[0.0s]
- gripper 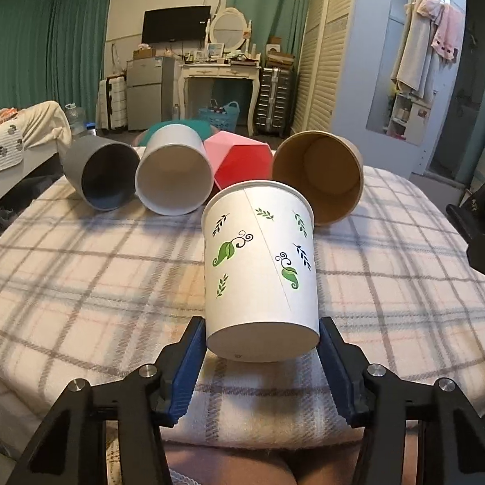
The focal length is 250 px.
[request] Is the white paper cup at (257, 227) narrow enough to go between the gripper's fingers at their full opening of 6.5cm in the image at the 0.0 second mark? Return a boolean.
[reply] True
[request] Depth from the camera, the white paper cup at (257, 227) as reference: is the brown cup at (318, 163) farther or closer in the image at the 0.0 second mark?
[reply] farther
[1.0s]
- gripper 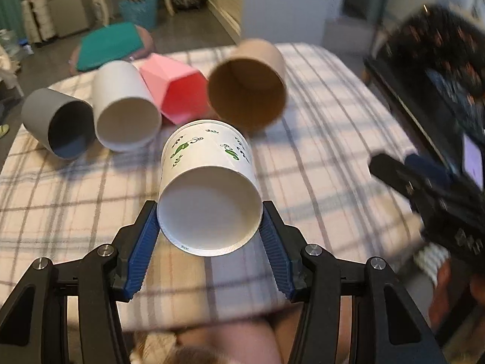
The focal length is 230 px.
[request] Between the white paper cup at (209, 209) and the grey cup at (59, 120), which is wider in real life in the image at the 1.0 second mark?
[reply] grey cup
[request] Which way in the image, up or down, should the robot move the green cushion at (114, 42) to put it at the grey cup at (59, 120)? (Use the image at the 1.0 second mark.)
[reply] down
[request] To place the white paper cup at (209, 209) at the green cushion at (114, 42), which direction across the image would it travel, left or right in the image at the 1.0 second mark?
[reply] left
